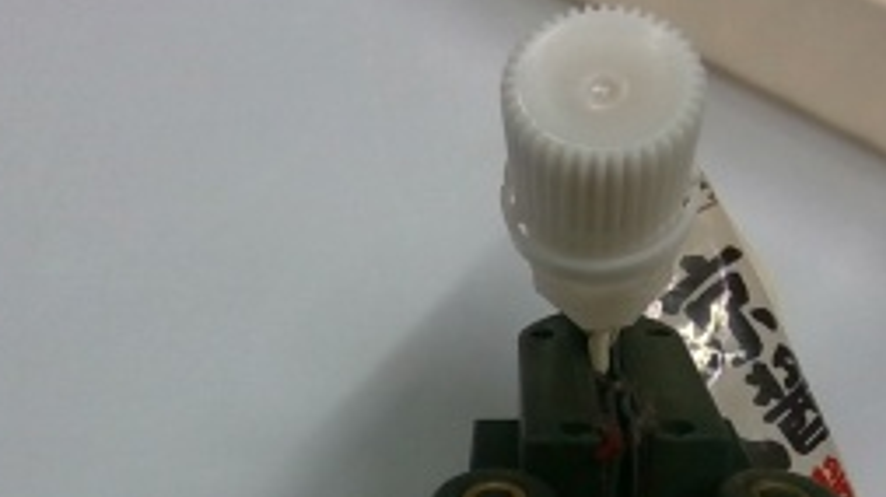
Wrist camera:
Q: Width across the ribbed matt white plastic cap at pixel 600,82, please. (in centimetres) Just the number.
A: 2.0
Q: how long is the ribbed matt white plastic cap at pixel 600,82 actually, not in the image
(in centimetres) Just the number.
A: 3.8
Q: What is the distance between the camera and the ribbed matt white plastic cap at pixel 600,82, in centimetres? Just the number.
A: 8.0
